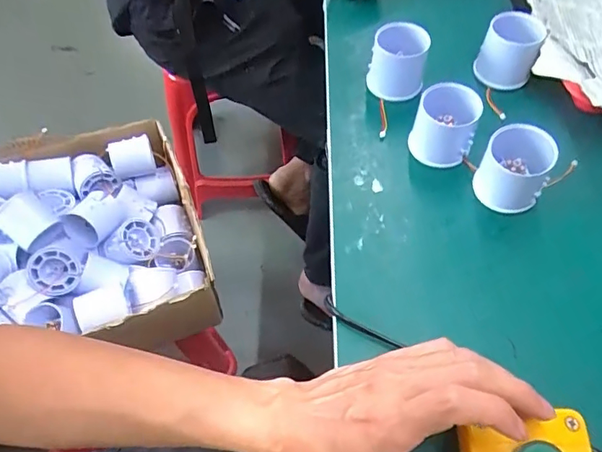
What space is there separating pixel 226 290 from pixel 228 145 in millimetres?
359

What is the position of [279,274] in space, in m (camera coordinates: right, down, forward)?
(-0.049, 0.110, 1.135)

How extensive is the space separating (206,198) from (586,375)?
0.963 metres

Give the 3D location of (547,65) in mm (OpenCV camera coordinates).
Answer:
(223, -145, 448)

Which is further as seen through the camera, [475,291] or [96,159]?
[96,159]

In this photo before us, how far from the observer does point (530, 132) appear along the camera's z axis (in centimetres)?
39.2

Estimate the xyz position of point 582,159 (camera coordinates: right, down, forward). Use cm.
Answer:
(24.5, -5.7, 43.2)

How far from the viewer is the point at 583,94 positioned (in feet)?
1.399

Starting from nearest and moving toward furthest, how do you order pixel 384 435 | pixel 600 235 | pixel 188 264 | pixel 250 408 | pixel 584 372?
pixel 384 435 < pixel 250 408 < pixel 584 372 < pixel 600 235 < pixel 188 264

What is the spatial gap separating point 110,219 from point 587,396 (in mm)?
539

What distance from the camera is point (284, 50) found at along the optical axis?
68.9 centimetres

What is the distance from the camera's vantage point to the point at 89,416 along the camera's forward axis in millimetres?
314

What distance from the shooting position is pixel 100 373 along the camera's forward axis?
0.315 meters

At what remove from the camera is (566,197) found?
0.420 m

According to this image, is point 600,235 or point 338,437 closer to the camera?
point 338,437

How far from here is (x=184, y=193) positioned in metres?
0.632

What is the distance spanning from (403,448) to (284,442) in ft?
0.261

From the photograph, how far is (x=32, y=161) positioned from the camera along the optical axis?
2.194ft

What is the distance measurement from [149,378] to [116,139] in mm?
440

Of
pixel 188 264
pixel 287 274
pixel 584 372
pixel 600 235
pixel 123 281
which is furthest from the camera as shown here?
pixel 287 274

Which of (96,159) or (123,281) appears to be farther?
(96,159)

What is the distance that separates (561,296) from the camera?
37.7 cm

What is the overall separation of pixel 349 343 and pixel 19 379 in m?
0.222
